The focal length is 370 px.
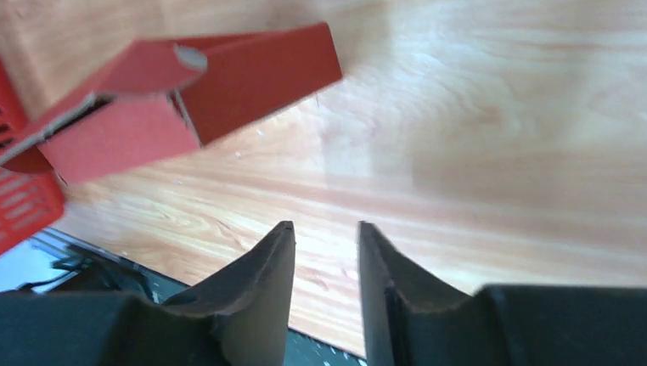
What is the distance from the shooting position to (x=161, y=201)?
0.306 meters

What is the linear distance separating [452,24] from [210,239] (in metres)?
0.236

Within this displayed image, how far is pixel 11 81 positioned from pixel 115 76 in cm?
39.7

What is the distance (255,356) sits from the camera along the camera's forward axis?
0.068 meters

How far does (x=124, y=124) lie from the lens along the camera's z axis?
0.116 meters

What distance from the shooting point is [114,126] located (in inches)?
4.72

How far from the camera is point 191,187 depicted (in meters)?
0.270

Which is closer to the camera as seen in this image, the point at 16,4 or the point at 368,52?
the point at 368,52

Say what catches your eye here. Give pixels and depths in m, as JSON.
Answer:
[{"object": "box", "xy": [181, 96], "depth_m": 0.096}]

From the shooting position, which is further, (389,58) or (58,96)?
(58,96)

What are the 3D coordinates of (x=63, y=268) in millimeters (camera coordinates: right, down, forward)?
(-355, 117, 492)

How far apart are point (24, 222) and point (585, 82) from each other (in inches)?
20.21

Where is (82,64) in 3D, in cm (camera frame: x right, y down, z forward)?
(-18.3, -9.0, 27.7)

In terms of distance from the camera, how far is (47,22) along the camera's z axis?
0.911 feet

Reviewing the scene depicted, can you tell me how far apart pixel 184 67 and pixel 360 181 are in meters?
0.106

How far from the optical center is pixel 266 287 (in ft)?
0.269

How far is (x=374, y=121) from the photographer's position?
16.0cm

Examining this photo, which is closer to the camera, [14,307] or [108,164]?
[14,307]
